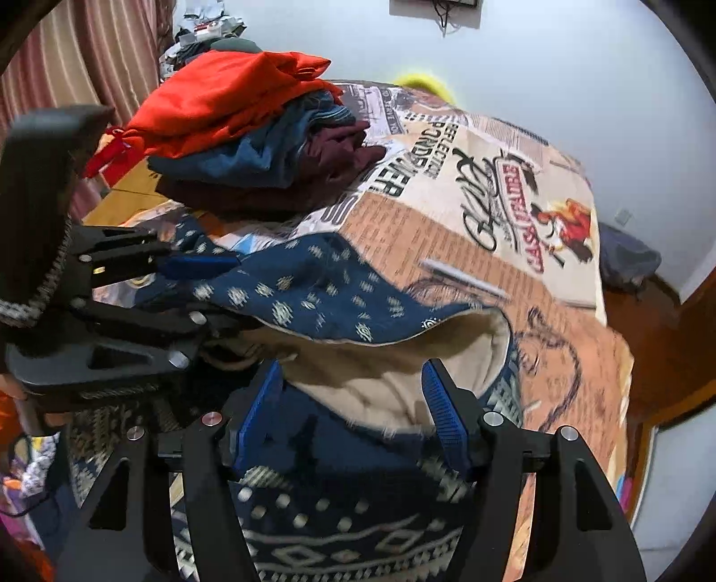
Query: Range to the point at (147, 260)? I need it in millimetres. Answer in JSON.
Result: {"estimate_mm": 132}
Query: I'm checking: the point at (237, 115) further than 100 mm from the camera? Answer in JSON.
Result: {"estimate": true}
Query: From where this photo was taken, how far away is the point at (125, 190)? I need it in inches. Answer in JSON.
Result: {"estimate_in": 22.3}
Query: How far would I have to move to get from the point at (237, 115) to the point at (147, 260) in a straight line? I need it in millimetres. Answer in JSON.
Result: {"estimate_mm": 175}
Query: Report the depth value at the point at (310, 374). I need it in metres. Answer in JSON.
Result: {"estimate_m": 0.183}
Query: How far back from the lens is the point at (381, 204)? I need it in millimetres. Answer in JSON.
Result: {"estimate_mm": 320}
